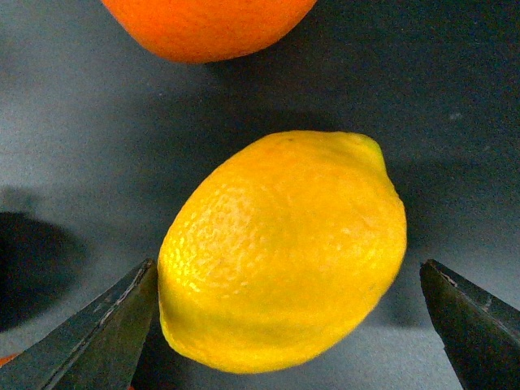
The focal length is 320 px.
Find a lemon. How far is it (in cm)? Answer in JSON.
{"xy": [284, 253], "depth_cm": 7.7}
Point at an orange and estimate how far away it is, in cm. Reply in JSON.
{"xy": [206, 24], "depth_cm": 8.9}
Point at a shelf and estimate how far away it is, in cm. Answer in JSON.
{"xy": [74, 122], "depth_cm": 15.5}
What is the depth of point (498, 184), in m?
0.127
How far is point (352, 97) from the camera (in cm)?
13.6
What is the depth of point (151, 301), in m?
0.095
